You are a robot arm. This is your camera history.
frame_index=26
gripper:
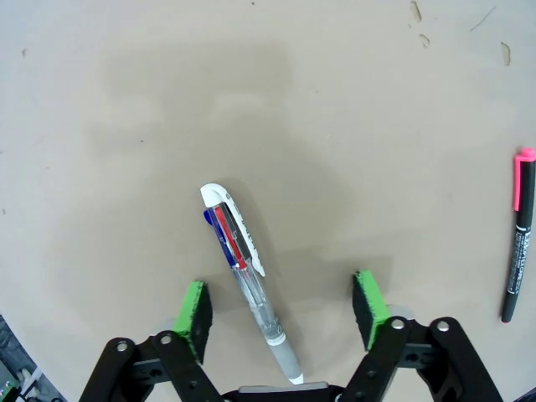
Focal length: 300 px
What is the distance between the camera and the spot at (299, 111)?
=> About 12.3 cm
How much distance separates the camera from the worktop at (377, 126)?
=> About 12.5 cm
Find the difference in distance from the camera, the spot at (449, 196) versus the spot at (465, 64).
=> About 2.4 cm
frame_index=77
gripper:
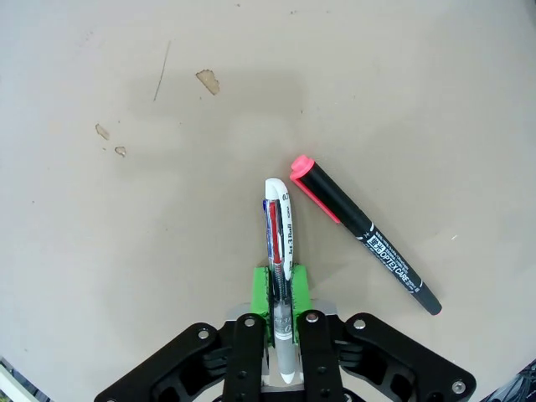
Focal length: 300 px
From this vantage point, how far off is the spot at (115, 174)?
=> About 14.0 cm
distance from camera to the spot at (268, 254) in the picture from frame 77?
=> About 15.5 cm
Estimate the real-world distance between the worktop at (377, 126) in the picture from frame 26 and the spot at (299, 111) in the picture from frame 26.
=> About 3.5 cm
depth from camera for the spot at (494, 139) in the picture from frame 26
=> About 12.5 cm
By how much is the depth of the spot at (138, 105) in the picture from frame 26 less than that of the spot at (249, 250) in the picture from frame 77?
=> 3.4 cm
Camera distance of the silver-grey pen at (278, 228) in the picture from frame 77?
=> About 14.1 cm
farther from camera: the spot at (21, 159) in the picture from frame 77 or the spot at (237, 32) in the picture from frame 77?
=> The spot at (21, 159) in the picture from frame 77
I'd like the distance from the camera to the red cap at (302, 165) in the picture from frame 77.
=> About 13.2 cm
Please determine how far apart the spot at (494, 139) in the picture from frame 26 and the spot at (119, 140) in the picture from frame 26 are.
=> About 18.7 cm
